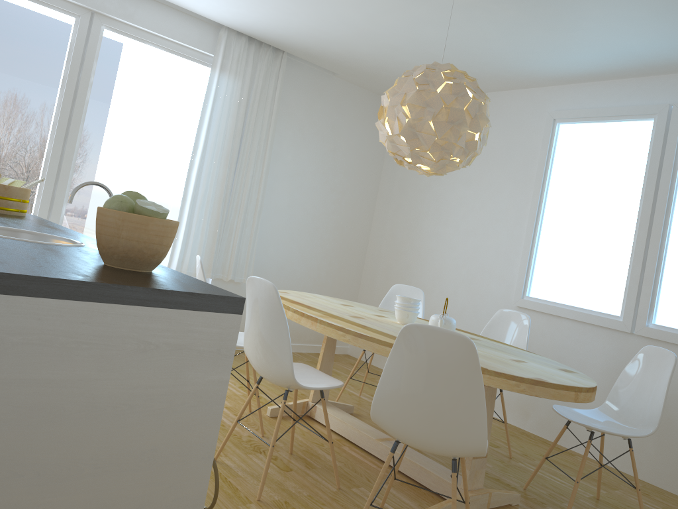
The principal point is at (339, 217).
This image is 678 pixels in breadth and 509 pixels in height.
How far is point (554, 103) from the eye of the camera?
15.5 ft

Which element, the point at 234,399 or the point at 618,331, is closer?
the point at 234,399

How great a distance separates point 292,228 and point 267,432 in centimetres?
251

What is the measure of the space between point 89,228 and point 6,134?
0.88m

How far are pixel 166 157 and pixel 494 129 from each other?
2824mm

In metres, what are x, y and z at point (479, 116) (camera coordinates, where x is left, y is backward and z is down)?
(-0.74, -3.11, -0.54)

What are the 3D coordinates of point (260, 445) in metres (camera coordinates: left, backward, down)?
(0.41, -3.08, 1.19)

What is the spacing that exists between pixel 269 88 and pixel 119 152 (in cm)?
142

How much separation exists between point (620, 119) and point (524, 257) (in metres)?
1.24

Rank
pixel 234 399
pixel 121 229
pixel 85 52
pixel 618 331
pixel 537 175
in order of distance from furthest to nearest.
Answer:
pixel 537 175, pixel 85 52, pixel 618 331, pixel 234 399, pixel 121 229

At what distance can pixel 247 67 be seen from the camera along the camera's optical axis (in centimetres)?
506

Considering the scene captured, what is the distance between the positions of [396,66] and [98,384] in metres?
4.31

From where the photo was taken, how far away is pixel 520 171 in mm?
4871

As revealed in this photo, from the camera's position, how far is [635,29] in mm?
3496

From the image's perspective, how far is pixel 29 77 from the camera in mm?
4170

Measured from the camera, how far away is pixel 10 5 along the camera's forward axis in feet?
13.3

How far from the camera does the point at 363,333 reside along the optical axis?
8.92 feet

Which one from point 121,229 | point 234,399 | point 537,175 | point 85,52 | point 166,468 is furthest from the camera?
point 537,175

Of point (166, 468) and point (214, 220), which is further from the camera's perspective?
point (214, 220)

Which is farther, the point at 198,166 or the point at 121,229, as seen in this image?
the point at 198,166

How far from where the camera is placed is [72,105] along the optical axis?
14.4ft

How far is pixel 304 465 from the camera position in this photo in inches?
115

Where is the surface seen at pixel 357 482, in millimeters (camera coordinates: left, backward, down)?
(-88, -2828, 1279)
